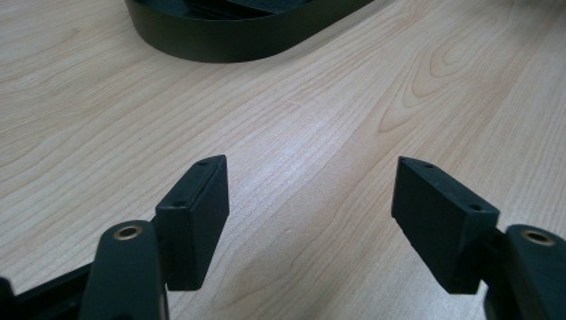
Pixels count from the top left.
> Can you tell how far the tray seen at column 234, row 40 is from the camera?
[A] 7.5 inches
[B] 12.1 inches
[A]
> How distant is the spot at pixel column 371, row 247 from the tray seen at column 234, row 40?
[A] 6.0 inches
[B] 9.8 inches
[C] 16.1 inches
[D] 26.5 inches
[A]
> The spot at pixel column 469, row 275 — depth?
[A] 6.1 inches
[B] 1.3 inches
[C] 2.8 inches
[C]
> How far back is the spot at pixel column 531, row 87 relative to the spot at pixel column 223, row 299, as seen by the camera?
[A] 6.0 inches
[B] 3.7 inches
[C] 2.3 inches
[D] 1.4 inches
[B]
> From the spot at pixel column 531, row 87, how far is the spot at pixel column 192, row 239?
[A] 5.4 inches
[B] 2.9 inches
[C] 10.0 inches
[C]
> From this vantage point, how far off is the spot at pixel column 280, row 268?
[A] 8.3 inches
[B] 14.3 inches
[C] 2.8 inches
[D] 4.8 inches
[D]
